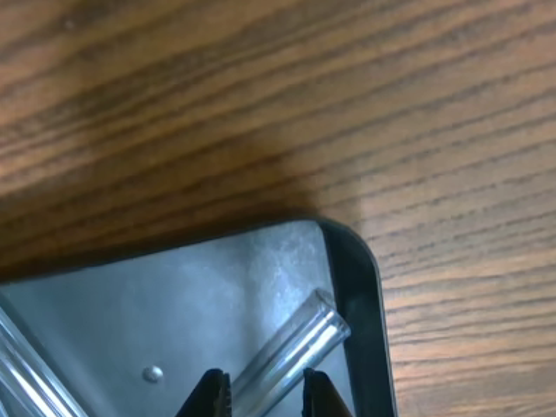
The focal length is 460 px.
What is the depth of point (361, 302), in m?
0.168
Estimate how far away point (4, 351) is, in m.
0.180
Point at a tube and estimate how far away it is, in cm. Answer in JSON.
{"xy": [295, 348], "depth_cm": 18.6}
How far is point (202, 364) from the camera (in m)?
0.188
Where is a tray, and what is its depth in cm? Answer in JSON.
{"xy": [376, 350], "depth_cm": 17.0}
